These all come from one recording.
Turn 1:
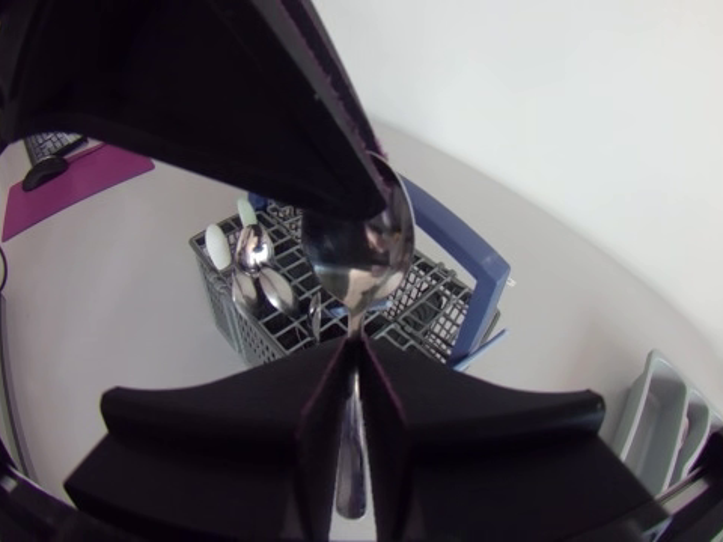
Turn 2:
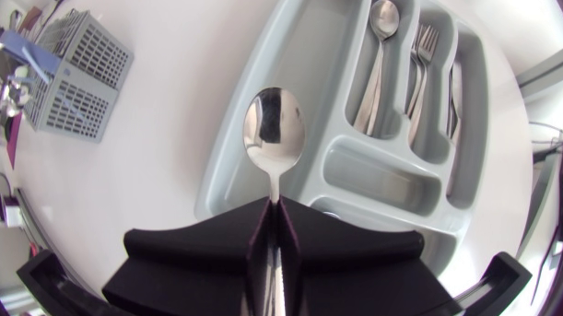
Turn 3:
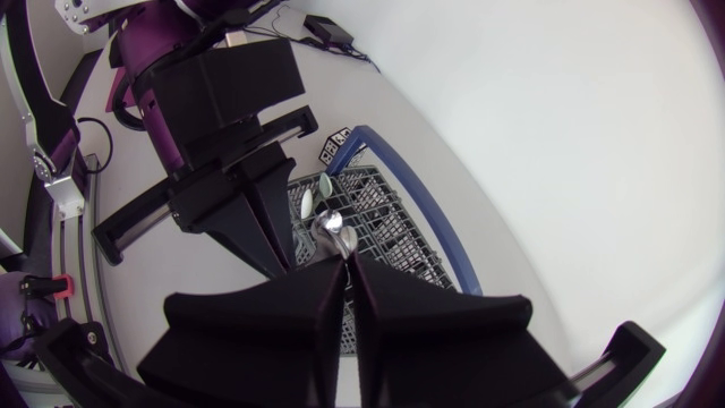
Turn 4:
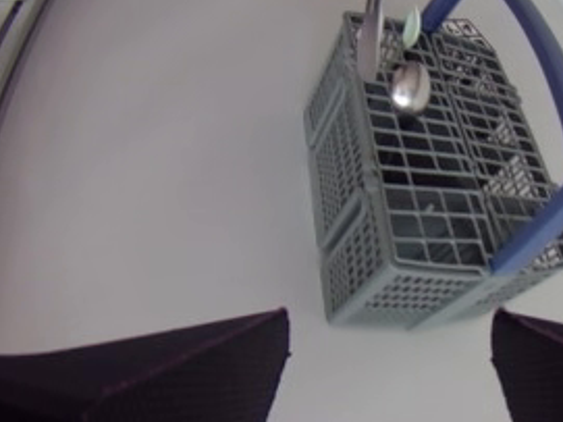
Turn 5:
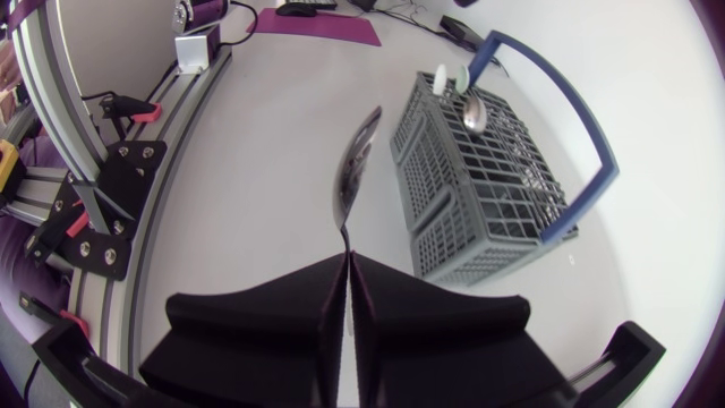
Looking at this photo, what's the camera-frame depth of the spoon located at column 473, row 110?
209 millimetres.

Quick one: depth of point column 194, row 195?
250 millimetres.

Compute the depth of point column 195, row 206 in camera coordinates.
243 millimetres.

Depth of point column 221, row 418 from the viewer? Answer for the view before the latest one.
81 millimetres.

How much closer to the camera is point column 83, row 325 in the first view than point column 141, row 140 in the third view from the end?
57 millimetres.

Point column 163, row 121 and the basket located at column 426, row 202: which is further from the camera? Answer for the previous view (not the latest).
Point column 163, row 121.

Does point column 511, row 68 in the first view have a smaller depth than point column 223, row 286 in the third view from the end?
No.

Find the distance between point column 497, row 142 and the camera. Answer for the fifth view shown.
225 millimetres.

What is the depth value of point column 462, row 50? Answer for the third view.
644 millimetres.

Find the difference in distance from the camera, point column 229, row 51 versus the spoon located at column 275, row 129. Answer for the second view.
128 millimetres.

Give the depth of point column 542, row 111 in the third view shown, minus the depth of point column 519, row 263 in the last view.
323 millimetres.

